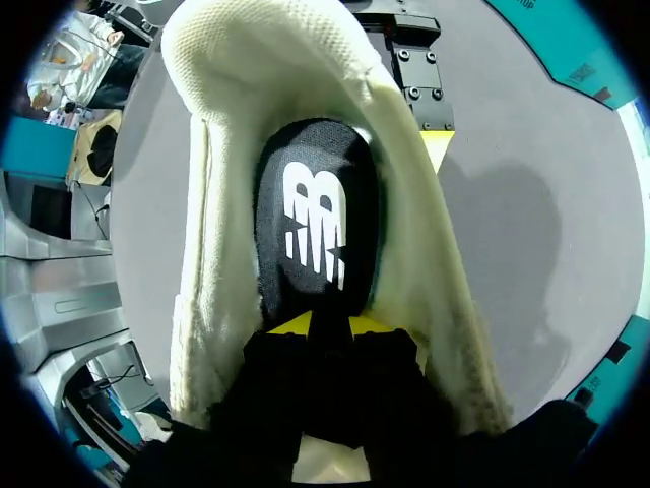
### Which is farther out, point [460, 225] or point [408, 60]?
point [460, 225]

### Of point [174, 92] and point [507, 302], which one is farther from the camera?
point [174, 92]

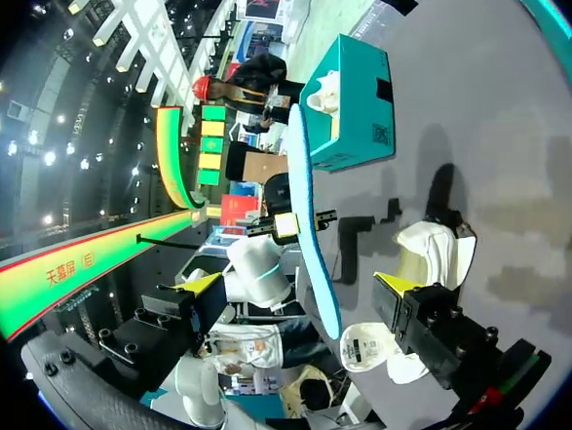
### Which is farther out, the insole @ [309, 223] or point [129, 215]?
point [129, 215]

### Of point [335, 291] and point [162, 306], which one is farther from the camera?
point [335, 291]

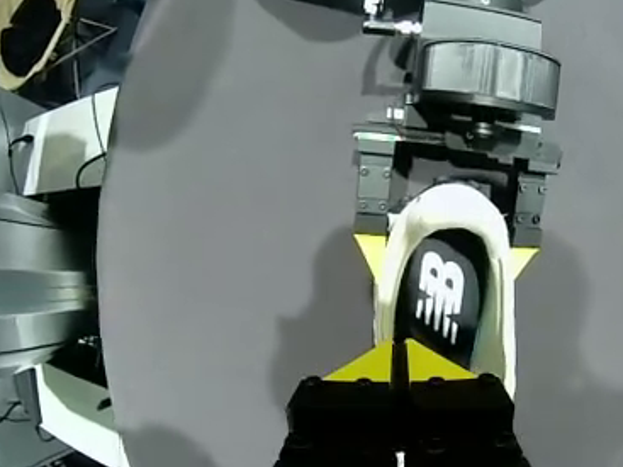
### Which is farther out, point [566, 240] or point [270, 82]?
point [270, 82]

